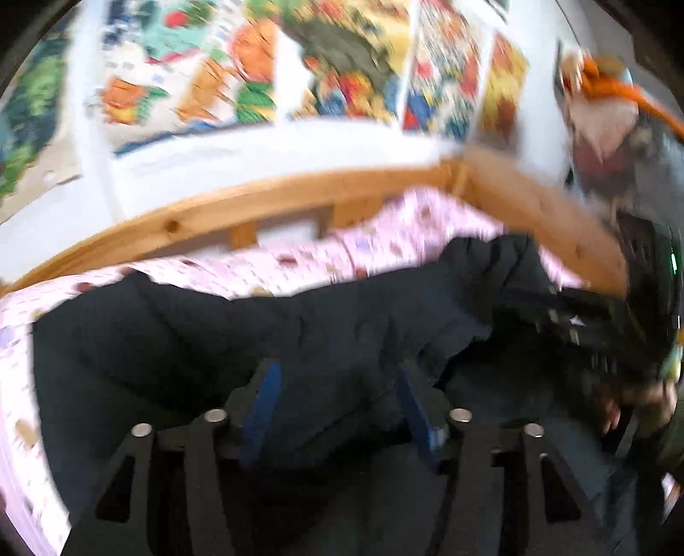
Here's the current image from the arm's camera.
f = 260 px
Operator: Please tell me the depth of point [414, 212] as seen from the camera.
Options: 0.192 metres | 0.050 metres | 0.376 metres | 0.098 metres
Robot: 0.376 metres
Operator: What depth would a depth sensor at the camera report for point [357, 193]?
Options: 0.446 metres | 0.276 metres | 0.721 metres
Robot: 0.446 metres
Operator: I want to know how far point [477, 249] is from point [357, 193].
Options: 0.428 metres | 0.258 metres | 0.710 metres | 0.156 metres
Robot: 0.258 metres
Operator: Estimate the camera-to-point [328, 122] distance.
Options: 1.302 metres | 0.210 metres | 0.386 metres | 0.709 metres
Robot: 0.386 metres
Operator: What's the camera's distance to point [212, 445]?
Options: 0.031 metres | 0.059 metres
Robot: 0.059 metres
